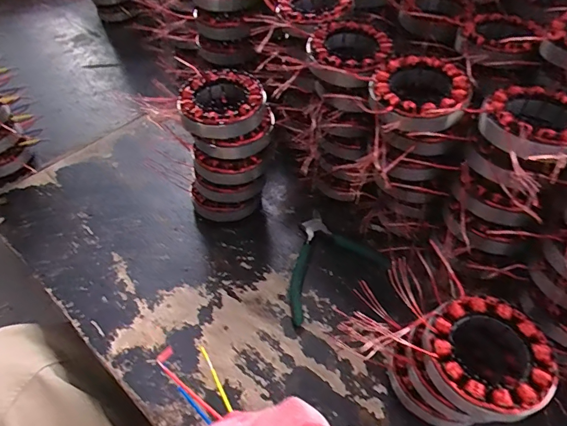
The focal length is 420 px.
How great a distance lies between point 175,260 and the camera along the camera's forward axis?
48.2 centimetres

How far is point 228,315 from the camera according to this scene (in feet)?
1.416

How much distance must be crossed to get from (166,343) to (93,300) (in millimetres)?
100

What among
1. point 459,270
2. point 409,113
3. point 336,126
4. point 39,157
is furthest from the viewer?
point 39,157

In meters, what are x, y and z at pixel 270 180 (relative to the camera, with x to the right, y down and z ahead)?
(-0.018, -0.044, 0.567)

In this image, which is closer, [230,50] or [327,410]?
[327,410]

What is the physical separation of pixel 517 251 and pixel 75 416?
0.459 meters

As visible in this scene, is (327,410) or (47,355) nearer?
(327,410)

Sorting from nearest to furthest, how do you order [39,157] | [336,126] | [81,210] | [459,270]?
[459,270] → [336,126] → [81,210] → [39,157]

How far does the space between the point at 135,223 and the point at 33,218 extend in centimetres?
13.4

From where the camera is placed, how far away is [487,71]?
17.39 inches

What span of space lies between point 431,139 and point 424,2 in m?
0.233

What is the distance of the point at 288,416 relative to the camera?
0.807 feet

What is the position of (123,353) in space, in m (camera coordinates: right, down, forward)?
(-0.154, 0.135, 0.401)

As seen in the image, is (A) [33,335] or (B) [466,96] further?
(A) [33,335]

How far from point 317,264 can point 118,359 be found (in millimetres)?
235

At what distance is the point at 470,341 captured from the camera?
1.200ft

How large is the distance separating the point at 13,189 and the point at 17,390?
295 mm

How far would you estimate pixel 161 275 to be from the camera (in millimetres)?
463

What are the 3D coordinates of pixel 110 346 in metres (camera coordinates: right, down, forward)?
(-0.169, 0.130, 0.406)

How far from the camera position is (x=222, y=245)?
0.490m

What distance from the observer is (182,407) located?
1.204 feet

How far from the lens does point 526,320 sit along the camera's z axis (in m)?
0.322
